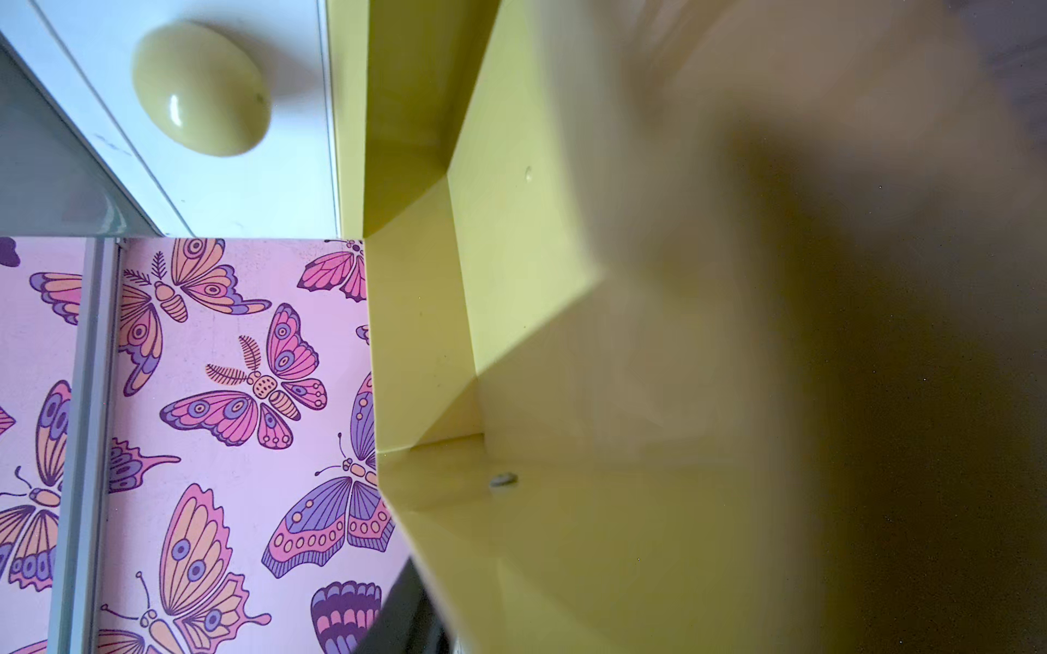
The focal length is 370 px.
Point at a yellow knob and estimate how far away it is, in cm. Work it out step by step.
Location: (202, 91)
Opposite edges: (166, 133), (236, 46)
Apparent size = sqrt((236 - 166)**2 + (133 - 46)**2) = 112 px
Physical size ~ 2.8 cm
Distance from the camera = focal length * physical size / apparent size = 370 * 2.8 / 112 = 9.2 cm
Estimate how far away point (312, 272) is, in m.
0.641
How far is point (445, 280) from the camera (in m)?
0.203
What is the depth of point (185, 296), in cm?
56.2
